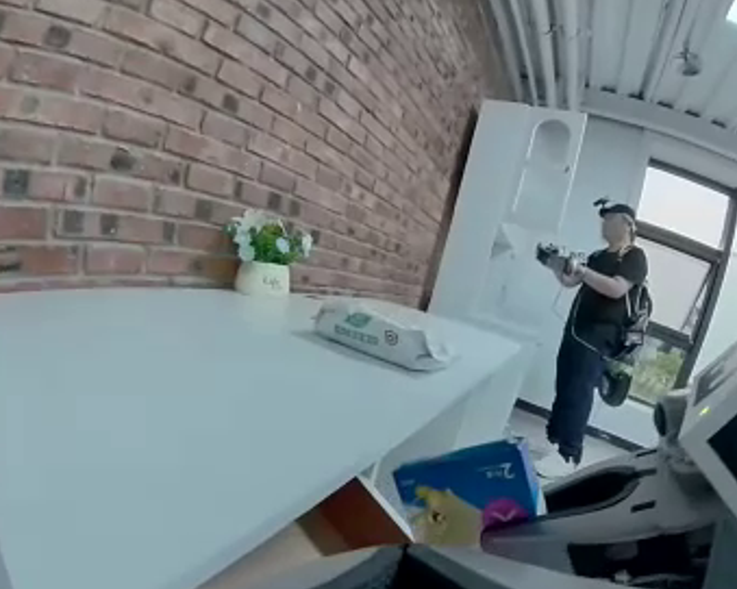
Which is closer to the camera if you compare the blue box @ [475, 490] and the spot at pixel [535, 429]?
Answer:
The nearer one is the blue box @ [475, 490].
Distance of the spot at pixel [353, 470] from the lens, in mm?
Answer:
Depth: 174 mm.
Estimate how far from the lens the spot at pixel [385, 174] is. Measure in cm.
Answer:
I'd estimate 123.9 cm.
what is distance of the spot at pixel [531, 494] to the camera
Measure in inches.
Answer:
Its depth is about 5.5 in.
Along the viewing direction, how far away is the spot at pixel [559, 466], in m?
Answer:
Its depth is about 1.677 m.
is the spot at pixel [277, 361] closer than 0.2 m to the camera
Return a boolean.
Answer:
false
